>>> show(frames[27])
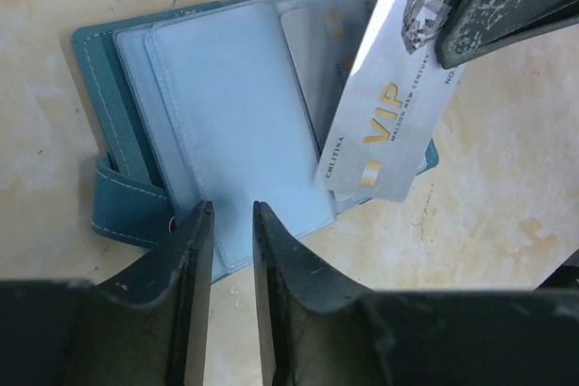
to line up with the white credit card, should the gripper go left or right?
right
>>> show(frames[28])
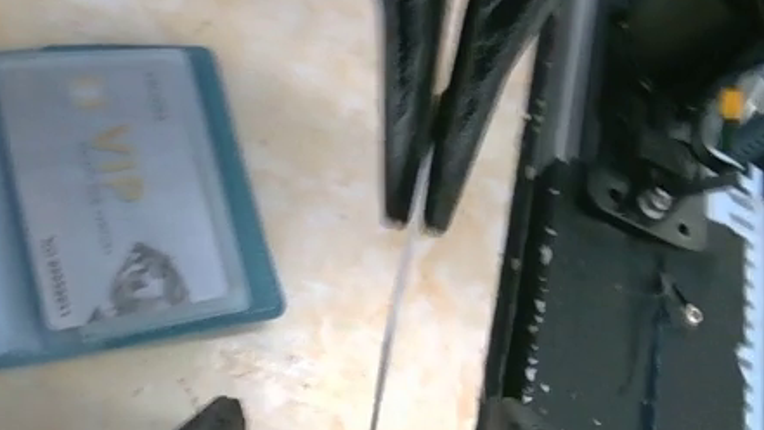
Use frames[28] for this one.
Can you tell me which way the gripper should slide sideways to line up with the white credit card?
left
